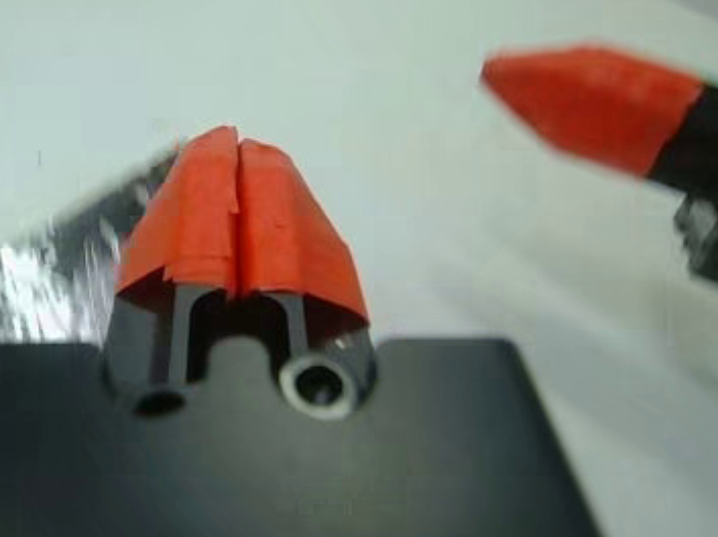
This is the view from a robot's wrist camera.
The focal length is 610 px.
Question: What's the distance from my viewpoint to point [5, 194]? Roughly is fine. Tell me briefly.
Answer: I'd estimate 170 millimetres.

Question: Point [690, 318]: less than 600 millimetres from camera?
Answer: yes

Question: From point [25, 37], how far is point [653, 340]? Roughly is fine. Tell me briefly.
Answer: Looks like 277 millimetres.

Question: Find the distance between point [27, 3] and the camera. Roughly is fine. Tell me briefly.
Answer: Estimated at 248 millimetres.

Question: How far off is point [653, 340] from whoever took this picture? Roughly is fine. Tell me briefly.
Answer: Around 258 millimetres.

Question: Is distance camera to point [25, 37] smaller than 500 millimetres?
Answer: yes

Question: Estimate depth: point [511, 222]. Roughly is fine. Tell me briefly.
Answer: Close to 280 millimetres.

